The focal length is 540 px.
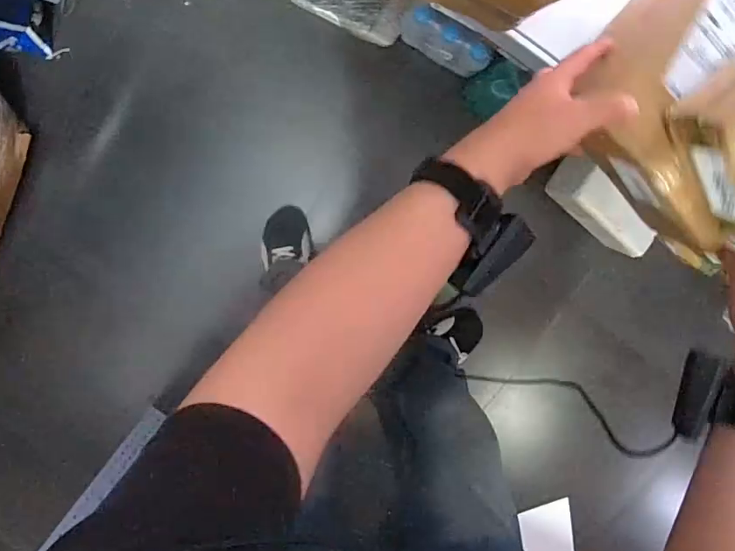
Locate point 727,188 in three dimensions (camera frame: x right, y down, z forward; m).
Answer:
(0.261, -0.056, 0.321)

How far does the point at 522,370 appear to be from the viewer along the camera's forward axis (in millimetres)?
1189

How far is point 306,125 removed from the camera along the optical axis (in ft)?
3.918

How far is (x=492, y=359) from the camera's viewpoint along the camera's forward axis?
117.7cm

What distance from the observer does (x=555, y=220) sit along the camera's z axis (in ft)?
3.351

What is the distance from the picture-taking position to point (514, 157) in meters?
0.359

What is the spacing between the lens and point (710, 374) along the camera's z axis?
34.2 cm

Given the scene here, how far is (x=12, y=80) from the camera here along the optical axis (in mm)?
961

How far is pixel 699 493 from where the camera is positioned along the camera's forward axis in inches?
13.60

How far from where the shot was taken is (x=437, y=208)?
13.37 inches
